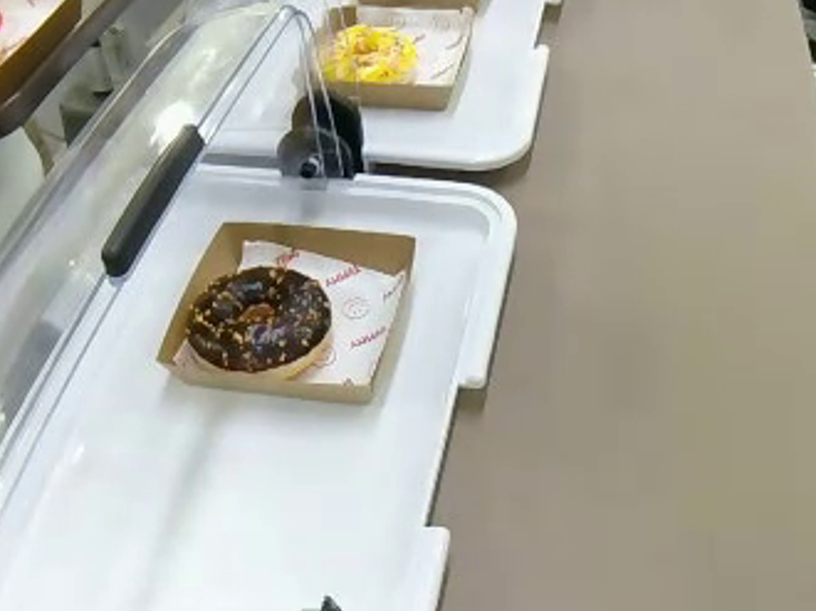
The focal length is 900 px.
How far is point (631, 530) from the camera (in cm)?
49.4
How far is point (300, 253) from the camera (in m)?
0.607
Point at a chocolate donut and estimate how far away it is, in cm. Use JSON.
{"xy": [263, 320], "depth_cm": 55.0}
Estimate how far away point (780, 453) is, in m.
0.528
